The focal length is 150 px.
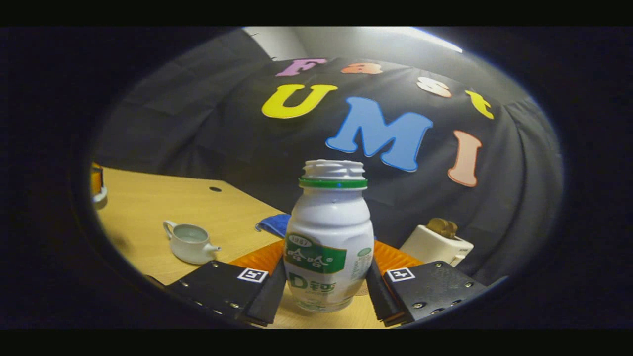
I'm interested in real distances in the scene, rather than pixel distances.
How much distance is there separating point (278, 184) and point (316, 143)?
24.6 cm

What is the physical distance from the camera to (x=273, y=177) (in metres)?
0.617

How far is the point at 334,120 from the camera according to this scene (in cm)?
54.2

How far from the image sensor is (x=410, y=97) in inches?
17.48

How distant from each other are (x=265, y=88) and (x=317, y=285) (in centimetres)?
92.6

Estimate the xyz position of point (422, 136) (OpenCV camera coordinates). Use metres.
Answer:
(0.437, -0.253, 0.457)

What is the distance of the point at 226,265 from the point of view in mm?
70

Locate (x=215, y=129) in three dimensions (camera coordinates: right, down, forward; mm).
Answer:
(-550, -371, 596)

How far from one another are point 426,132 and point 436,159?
0.139 m

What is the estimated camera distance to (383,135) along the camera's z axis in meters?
0.500

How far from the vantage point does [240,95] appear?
0.567m

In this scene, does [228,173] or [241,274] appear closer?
[241,274]

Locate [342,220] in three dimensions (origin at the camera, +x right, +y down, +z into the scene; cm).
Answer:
(1.4, 1.9, 8.1)

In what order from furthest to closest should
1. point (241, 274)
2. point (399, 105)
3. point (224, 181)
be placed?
1. point (224, 181)
2. point (399, 105)
3. point (241, 274)

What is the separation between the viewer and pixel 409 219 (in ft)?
1.593

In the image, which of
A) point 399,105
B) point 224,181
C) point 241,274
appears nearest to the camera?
point 241,274

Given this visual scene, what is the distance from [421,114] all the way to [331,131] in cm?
44.2

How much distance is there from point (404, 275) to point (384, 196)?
1.611 ft

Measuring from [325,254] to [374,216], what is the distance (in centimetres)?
49.7

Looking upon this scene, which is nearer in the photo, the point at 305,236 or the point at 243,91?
the point at 305,236

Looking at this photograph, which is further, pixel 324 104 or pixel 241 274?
pixel 324 104

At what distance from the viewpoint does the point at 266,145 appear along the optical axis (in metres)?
0.622

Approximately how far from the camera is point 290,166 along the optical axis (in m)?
0.596
